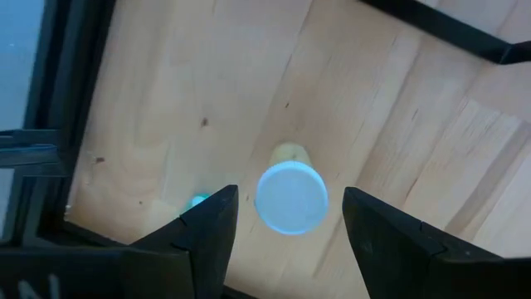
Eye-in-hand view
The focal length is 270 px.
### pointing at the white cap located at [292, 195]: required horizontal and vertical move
0.1 inches left and 0.5 inches up in the gripper frame.

